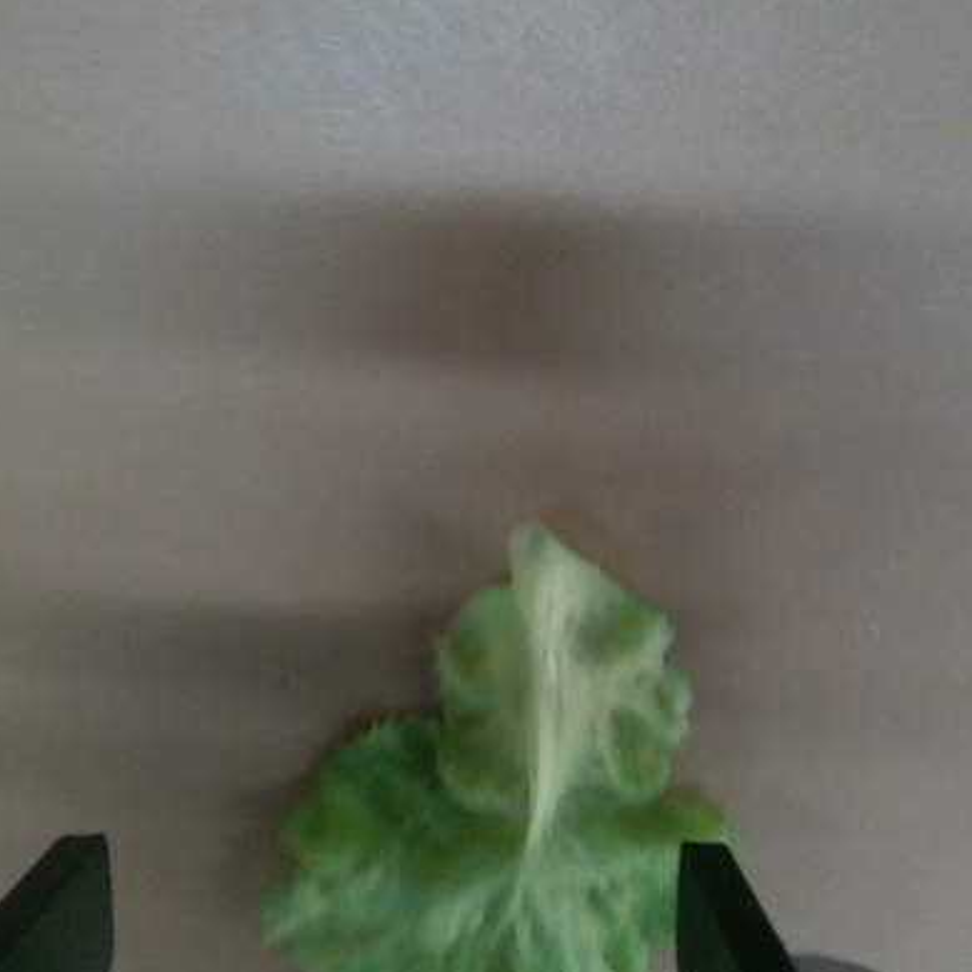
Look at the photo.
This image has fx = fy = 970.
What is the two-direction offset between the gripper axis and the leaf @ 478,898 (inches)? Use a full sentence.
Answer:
The sideways and vertical offset from the gripper's axis to the leaf @ 478,898 is 0.6 in right and 1.8 in down.
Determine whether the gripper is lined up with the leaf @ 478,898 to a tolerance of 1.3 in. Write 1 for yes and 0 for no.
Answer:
0
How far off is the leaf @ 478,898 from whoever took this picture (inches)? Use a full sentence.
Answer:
The camera is separated from the leaf @ 478,898 by 9.6 in.
